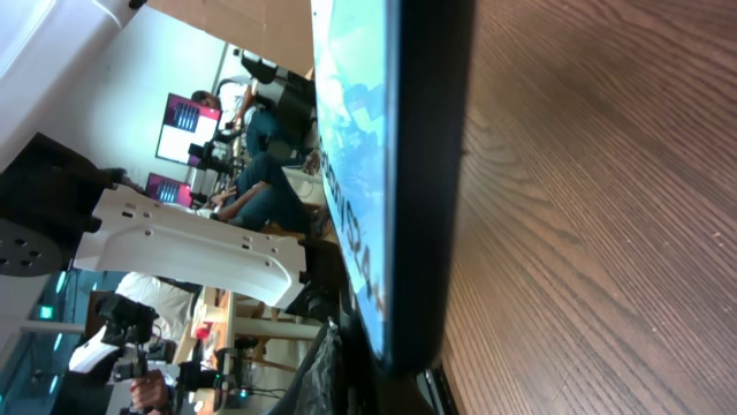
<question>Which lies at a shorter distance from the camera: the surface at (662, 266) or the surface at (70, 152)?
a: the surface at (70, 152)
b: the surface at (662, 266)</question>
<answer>b</answer>
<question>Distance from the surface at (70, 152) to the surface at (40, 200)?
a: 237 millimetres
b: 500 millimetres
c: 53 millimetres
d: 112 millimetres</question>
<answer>c</answer>
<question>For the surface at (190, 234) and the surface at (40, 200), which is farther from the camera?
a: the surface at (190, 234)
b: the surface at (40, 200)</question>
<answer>a</answer>
